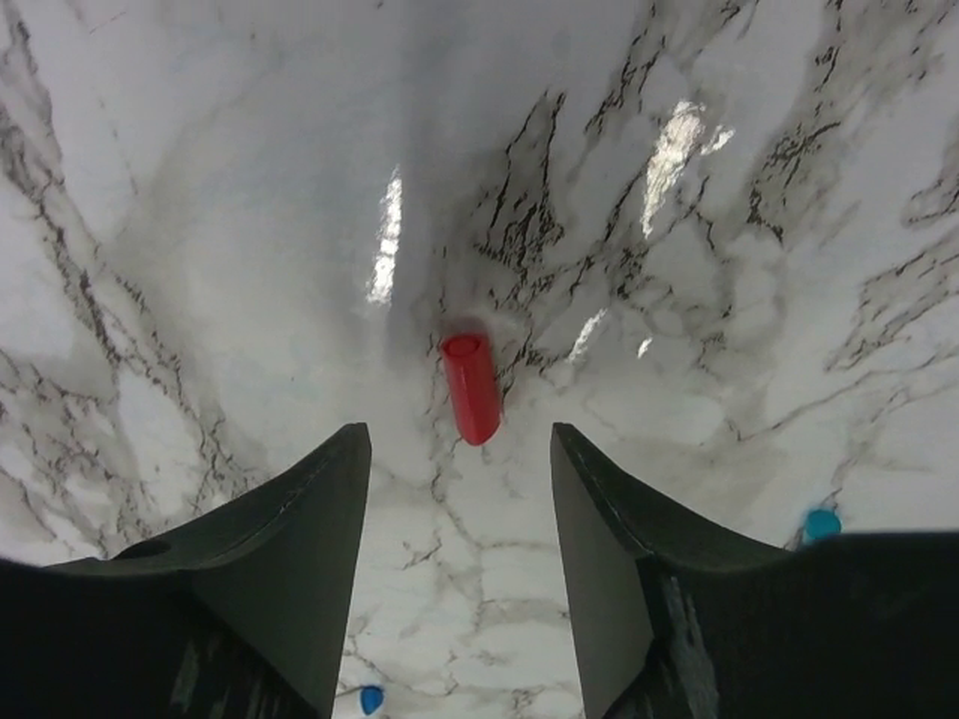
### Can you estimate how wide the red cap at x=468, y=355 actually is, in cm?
1.2 centimeters

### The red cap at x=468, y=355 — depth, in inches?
5.8 inches

